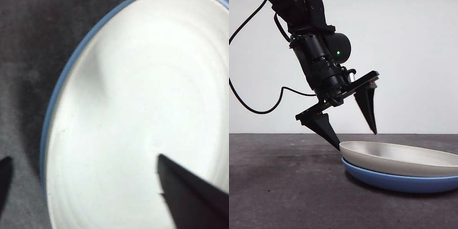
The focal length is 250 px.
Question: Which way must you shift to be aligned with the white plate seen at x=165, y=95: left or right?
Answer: Right

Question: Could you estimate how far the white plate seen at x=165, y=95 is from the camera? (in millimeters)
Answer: About 194 mm

